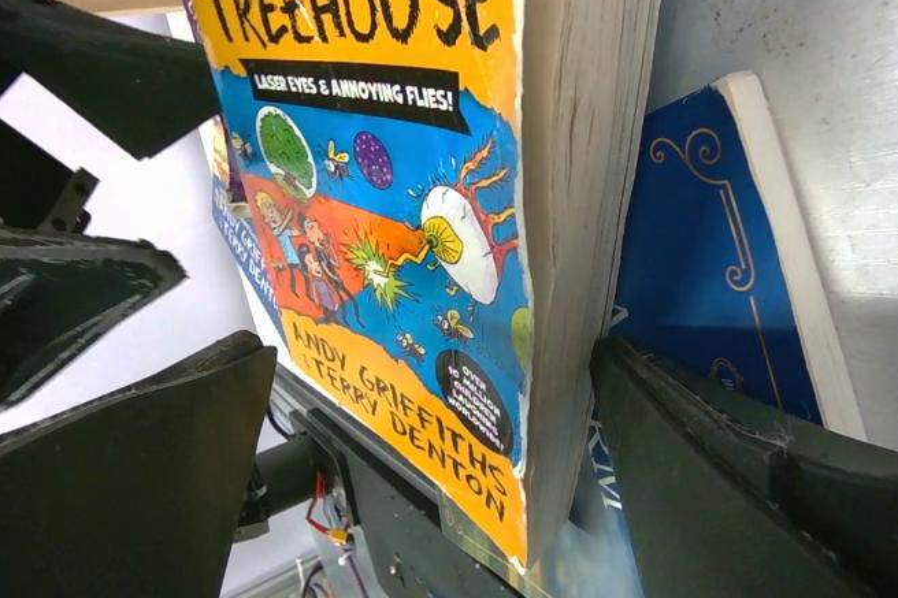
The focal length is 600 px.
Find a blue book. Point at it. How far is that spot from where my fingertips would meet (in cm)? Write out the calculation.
Where the fingertips would meet: pixel (431, 341), depth: about 14.9 cm
Blue book: pixel (719, 303), depth: about 11.7 cm
Forward = object depth - fingertip depth = 11.7 - 14.9 = -3.2 cm
Right of the fingertips: about 5.8 cm
Down from the fingertips: about -1.1 cm
Total distance = sqrt(forward^2 + right^2 + down^2) = sqrt((-3.2)^2 + 5.8^2 + (-1.1)^2) = 6.7 cm
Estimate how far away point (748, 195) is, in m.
0.107
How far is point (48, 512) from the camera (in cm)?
6.5
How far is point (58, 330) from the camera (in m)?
0.165
